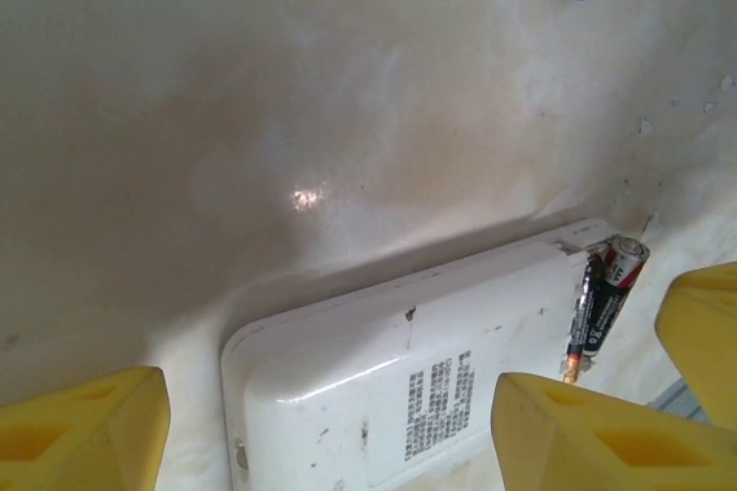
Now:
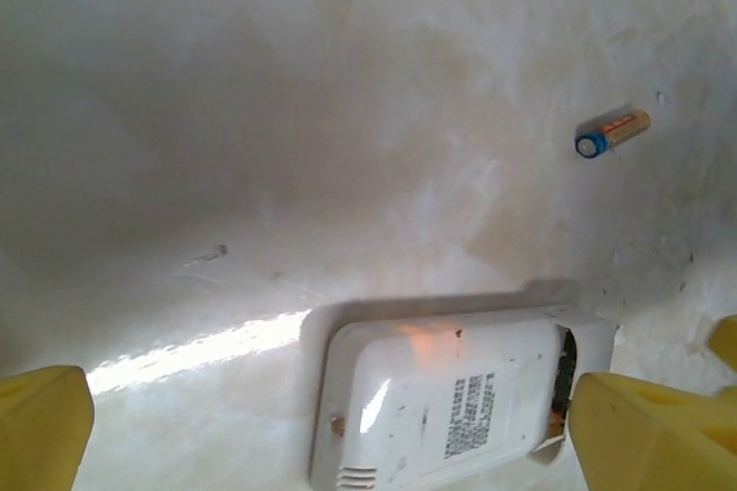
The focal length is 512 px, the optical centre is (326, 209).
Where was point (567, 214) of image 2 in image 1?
[554, 93]
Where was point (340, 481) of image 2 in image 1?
out of view
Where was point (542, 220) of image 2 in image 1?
[507, 116]
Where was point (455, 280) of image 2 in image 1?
[360, 245]
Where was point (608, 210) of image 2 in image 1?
[628, 66]
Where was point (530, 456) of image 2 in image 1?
hidden
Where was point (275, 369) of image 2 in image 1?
hidden
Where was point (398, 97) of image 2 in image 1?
out of view
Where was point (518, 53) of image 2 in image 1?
out of view
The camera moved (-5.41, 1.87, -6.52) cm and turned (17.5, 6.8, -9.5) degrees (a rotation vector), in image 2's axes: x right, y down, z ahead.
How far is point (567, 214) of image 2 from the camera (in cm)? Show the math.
In image 1: (554, 93)
Lens distortion: small
Without the rotation = (554, 93) rotated by (-17.5, -6.8, 9.5) degrees = (485, 285)
Shift in x = 485 - 567 = -82 px
Pixels from centre = 485 - 326 = 159 px
Depth = (focal length × move right - pixels from centre × move ahead) / shift = (512 × (-5.41) - 159 × (-6.52)) / (-82) = (-2769.92 - (-1036.68)) / (-82) = -1733.24 / (-82) = 21.1 cm
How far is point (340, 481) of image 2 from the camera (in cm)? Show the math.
In image 1: out of view, so can't triangulate
Estimated depth ≈ 13.7 cm
